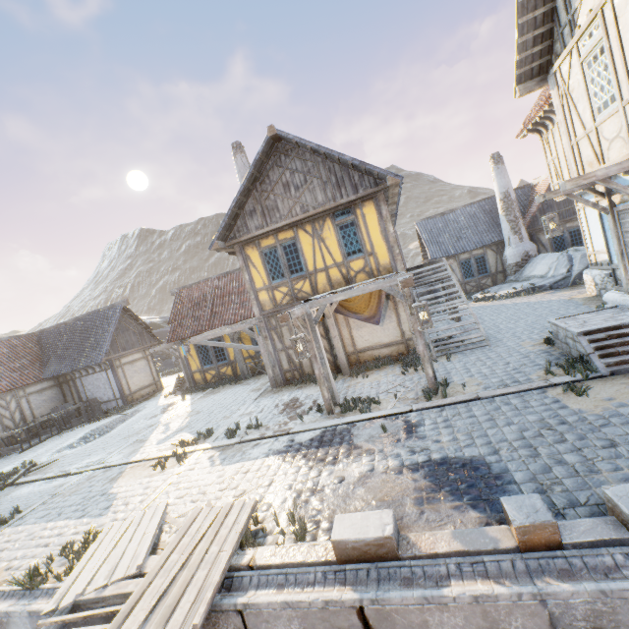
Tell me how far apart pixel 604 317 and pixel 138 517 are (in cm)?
1090

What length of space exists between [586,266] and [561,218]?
5.20m

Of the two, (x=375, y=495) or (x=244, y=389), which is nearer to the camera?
(x=375, y=495)

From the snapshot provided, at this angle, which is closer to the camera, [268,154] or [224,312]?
[268,154]

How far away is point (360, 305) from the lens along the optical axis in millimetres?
11281

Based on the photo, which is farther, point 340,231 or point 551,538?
point 340,231

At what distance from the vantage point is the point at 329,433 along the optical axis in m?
7.33

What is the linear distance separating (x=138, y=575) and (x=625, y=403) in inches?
317

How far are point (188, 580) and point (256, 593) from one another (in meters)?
0.89

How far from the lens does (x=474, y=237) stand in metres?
20.6

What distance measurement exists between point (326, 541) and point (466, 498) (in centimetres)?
195

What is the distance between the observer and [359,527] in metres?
3.78

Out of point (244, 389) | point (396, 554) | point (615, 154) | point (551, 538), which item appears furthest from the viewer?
point (244, 389)

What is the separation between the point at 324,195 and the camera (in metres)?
11.0

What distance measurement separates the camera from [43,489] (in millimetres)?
9305

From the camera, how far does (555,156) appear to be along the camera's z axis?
11508mm

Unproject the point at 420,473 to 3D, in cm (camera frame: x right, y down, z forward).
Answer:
(169, 254, 504)

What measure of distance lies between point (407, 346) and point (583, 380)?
17.8 ft

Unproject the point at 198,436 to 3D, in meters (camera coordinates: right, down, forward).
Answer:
(-3.52, 3.69, 9.49)

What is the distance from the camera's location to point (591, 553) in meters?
3.03

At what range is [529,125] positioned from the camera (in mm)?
11836

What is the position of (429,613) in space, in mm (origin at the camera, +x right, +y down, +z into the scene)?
(1140, 2955, 3105)

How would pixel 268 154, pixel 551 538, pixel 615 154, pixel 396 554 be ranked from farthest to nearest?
pixel 268 154 → pixel 615 154 → pixel 396 554 → pixel 551 538
